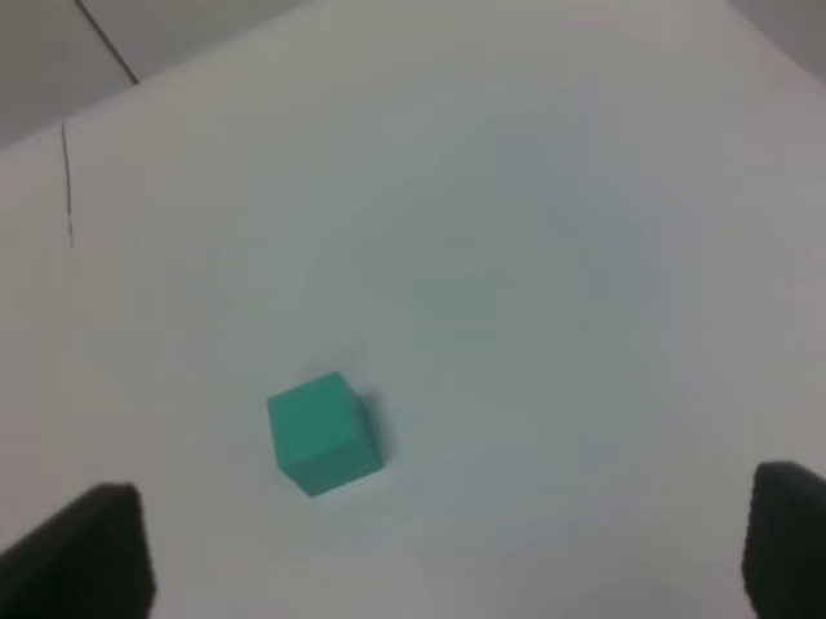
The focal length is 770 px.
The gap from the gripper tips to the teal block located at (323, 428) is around 26.8 centimetres.
